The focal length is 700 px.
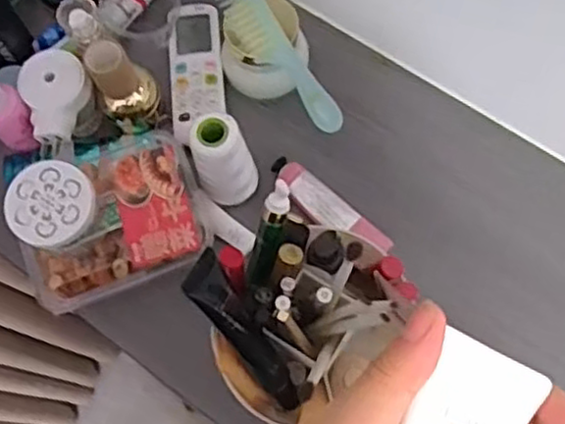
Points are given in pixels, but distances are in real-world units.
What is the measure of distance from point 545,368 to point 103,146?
42.8 centimetres

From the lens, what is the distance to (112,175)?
1.853 ft

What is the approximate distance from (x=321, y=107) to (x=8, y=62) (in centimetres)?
29.7

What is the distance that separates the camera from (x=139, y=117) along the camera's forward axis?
24.85 inches

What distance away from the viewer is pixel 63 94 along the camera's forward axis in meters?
0.58

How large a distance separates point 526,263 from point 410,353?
1.393ft

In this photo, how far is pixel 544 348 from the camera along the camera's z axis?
59.2 centimetres

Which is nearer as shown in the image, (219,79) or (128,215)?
(128,215)

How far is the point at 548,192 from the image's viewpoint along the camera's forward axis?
0.61 meters

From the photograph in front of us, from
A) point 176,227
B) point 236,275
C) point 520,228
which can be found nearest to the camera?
point 236,275

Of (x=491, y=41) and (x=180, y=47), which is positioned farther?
(x=491, y=41)

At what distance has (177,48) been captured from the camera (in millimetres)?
652

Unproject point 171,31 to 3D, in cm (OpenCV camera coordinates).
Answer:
(-10.2, -16.5, 64.4)

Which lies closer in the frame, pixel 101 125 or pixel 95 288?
pixel 95 288

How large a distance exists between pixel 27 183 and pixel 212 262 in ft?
0.52

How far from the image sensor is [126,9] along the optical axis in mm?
662

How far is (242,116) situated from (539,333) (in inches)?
12.88

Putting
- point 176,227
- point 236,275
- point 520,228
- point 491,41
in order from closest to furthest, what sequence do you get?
point 236,275
point 176,227
point 520,228
point 491,41

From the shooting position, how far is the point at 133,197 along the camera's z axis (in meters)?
0.56

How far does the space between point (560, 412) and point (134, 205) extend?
0.39m

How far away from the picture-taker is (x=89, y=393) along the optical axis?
1.29 m

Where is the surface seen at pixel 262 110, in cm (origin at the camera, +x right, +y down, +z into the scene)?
(-1.9, -9.6, 66.7)

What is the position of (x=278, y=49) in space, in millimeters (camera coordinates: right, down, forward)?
(-4, -137, 594)
